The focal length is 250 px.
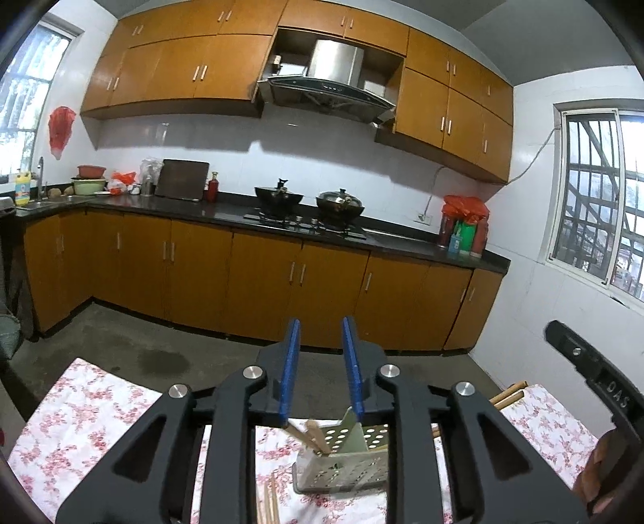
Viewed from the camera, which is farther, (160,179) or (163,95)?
(160,179)

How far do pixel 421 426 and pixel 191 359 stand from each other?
145.9 centimetres

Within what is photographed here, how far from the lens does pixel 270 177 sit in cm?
173.1

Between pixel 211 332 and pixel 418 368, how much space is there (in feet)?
4.651

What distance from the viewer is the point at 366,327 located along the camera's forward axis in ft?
4.998

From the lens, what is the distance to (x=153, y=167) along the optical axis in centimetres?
149.1

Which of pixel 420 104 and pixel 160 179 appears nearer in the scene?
pixel 420 104

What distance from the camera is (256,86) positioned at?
3.973 feet

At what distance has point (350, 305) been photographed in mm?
1460

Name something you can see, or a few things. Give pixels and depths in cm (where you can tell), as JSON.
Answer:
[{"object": "bare concrete floor", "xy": [161, 347], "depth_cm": 118.9}, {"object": "floral-cloth table", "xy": [101, 412]}, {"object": "pale perforated utensil holder", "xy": [346, 464], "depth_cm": 19.5}]

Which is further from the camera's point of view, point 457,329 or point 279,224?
point 457,329

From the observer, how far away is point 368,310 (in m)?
1.486

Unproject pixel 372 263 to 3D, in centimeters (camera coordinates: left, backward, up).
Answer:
(-29.3, -139.8, -0.9)

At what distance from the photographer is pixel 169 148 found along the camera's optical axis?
155.6 centimetres

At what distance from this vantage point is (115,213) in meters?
1.120

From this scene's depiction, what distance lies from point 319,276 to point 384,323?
538 mm

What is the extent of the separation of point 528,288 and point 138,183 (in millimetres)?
3061

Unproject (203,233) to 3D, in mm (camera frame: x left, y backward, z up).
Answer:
(637, -1236, 151)
